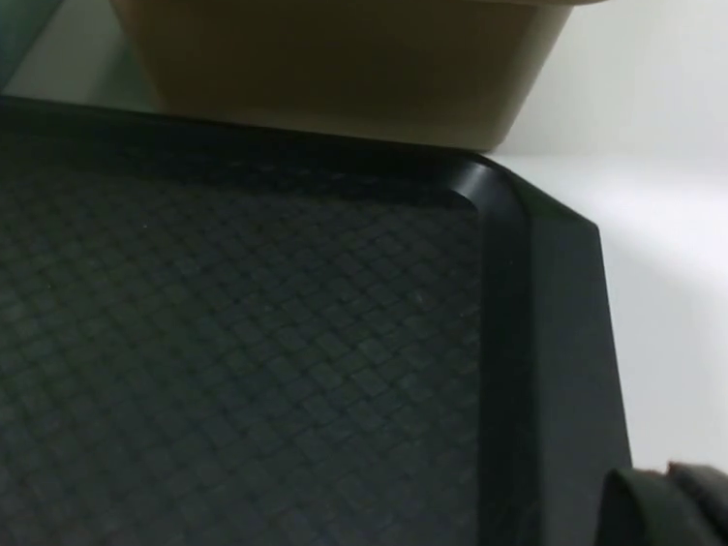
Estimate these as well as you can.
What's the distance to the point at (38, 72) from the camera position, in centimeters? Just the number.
42.9
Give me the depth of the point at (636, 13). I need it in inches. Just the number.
20.6
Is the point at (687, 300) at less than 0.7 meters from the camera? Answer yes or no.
Yes
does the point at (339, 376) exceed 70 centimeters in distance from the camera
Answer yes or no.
No
